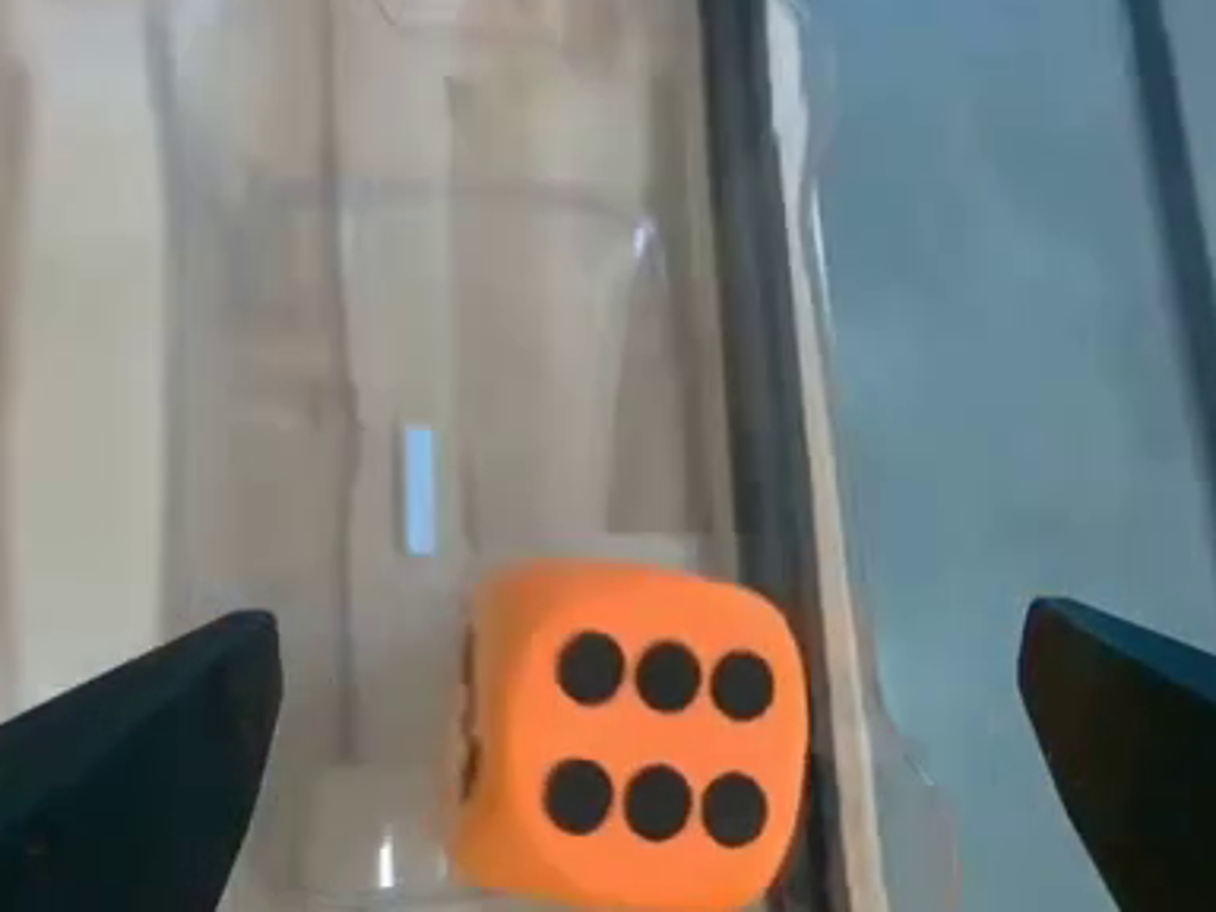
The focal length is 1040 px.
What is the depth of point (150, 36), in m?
0.336
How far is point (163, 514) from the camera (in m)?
0.306
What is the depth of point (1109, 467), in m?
1.440
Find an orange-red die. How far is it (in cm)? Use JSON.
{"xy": [622, 761], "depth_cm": 23.7}
